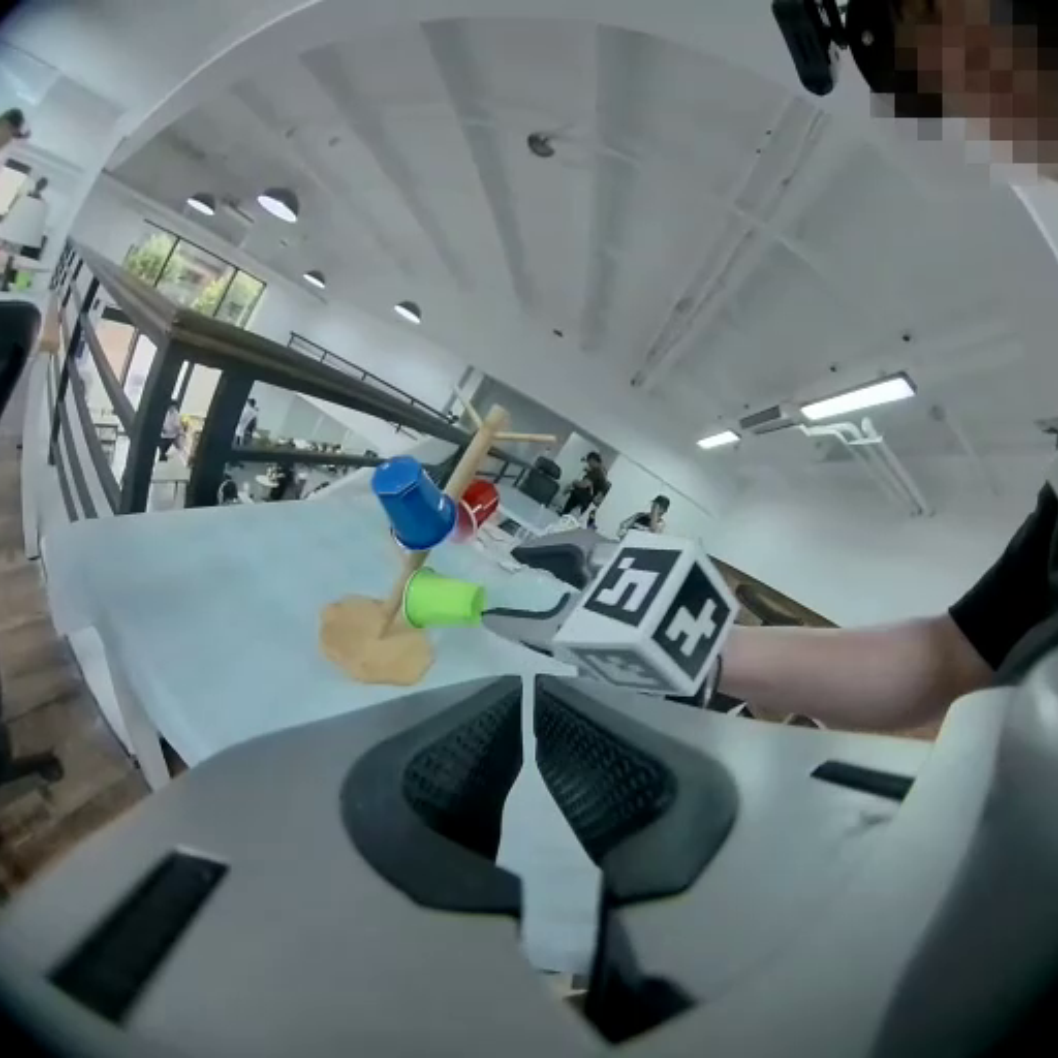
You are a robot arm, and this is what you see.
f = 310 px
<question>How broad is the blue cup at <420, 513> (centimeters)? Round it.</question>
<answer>5 centimeters</answer>
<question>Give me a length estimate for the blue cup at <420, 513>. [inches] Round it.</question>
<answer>4 inches</answer>
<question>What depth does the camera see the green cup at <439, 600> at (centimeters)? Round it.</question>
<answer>34 centimeters</answer>
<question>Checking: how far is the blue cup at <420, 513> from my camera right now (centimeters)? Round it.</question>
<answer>28 centimeters</answer>
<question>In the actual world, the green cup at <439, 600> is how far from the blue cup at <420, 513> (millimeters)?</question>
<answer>111 millimeters</answer>
